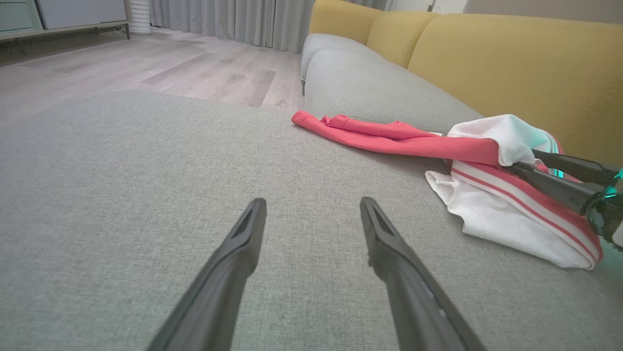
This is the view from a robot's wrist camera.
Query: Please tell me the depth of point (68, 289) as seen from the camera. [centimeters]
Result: 12.3 centimeters
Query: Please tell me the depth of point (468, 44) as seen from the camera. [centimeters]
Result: 97.4 centimeters
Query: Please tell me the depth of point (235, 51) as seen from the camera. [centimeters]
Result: 255.6 centimeters
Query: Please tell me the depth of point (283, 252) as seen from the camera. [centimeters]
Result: 16.3 centimeters
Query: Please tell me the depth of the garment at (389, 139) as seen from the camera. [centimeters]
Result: 29.8 centimeters
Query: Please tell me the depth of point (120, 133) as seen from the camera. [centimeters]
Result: 24.9 centimeters
